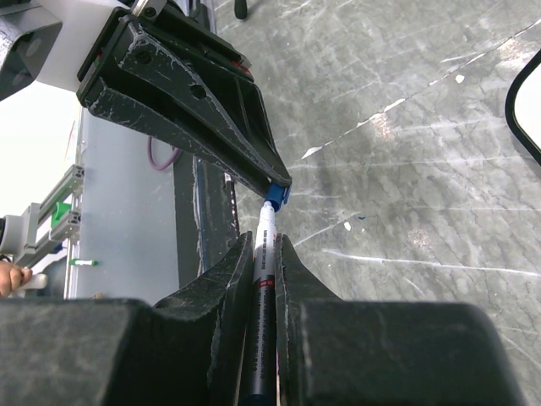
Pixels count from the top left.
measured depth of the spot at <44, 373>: 1.2 inches
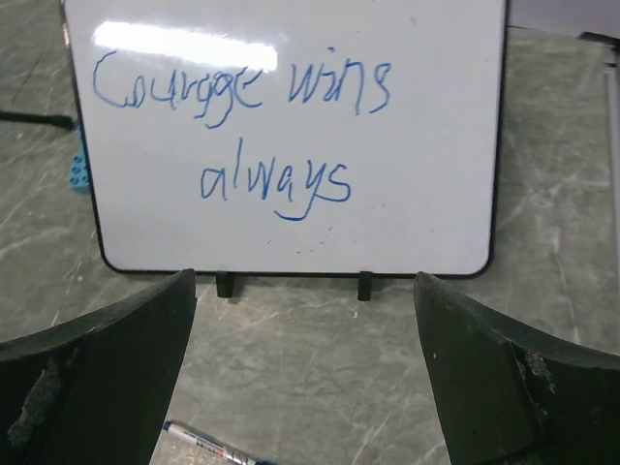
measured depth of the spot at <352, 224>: 14.9 inches
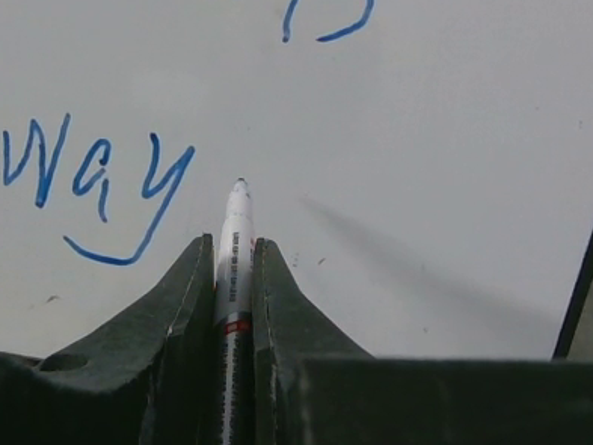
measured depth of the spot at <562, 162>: 8.8 inches
